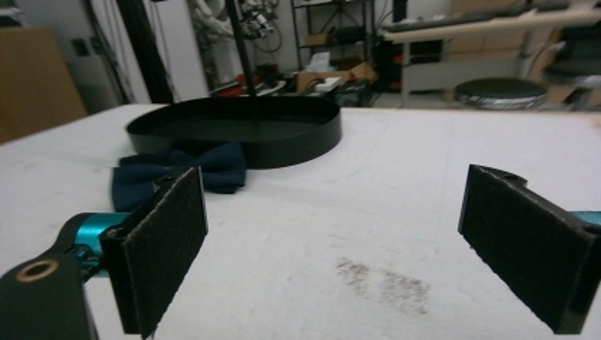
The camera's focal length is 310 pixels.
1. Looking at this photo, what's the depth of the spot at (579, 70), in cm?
120.8
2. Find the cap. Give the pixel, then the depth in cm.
Not visible.
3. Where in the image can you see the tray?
(234, 128)
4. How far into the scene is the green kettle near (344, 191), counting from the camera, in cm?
Not visible.
